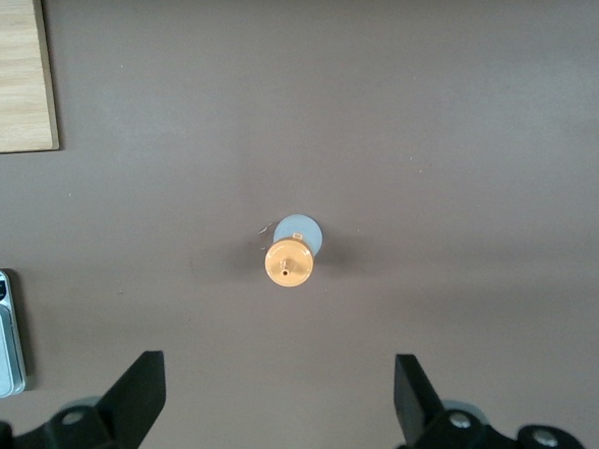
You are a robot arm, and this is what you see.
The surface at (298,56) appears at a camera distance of 551 mm.
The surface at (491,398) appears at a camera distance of 609 mm.
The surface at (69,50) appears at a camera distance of 567 mm.
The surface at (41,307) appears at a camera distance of 628 mm.
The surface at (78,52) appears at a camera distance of 567 mm.
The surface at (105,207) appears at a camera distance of 599 mm.
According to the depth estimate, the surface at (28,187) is 601 mm from the camera.
